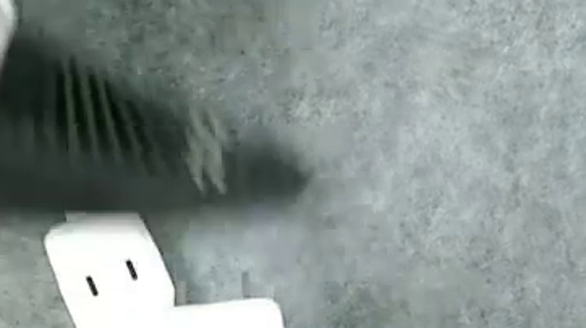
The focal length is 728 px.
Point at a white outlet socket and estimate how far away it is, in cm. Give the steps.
Pixel: (109, 285)
Endpoints: (64, 297), (160, 255)
Size in pixels = sqrt((160 - 64)**2 + (297 - 255)**2) = 105 px
Physical size ~ 2.9 cm
Distance from the camera = focal length * physical size / size in pixels = 728 * 2.9 / 105 = 20.1 cm
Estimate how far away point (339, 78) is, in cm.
22.8
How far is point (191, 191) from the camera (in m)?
0.108
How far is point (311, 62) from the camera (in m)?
0.225
